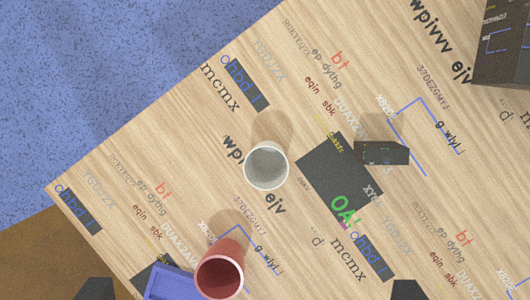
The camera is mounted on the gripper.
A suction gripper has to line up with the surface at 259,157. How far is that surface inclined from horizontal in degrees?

0

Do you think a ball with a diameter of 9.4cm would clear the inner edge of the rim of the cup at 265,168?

No

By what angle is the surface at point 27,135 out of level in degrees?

0

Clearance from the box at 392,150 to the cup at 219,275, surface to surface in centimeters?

19.8

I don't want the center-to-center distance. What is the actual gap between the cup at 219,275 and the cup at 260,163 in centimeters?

9.5

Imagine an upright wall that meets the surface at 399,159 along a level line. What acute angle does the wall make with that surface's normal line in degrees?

0

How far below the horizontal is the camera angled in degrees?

80

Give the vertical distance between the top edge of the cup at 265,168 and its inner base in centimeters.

6.7

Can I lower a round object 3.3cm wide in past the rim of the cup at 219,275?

Yes

